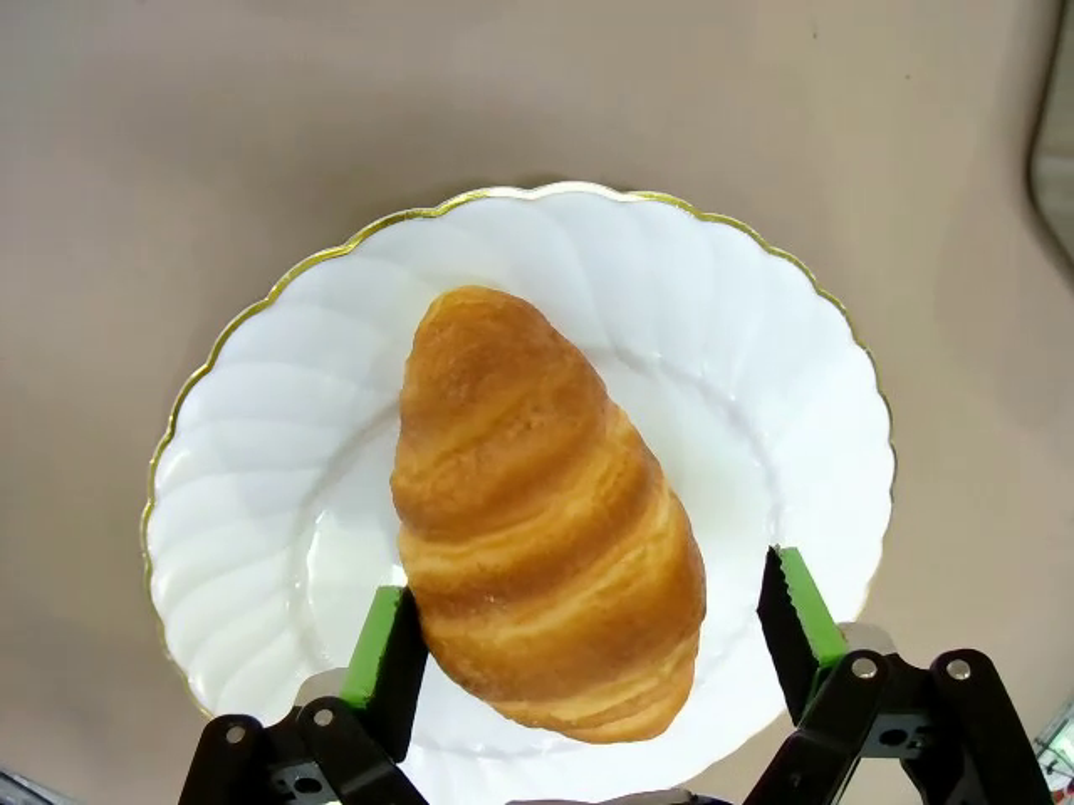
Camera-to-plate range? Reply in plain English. The camera is separated from the plate by 15 cm.
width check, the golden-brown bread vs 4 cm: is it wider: Yes
